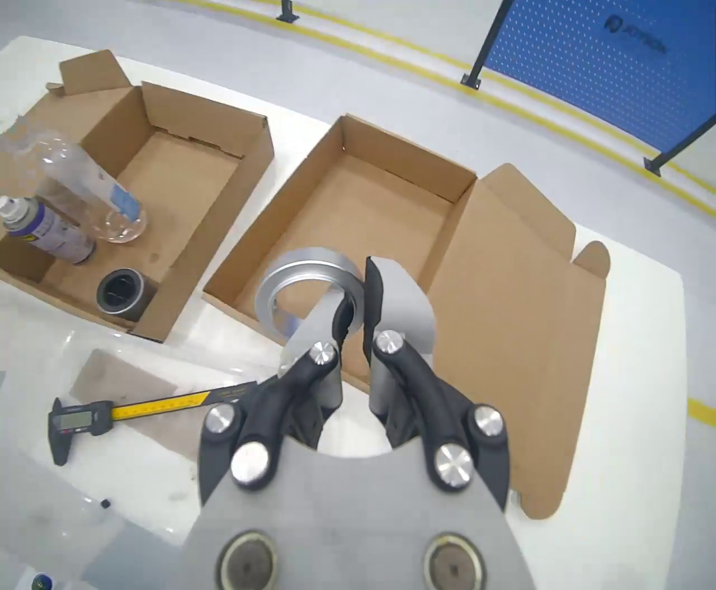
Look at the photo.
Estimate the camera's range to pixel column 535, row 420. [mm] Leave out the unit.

307

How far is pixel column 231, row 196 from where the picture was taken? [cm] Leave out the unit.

34.3

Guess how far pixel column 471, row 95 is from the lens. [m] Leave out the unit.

1.807

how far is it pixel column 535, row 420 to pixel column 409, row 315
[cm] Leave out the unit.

32.2

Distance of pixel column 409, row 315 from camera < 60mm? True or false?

false

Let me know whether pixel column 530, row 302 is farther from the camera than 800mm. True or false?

false

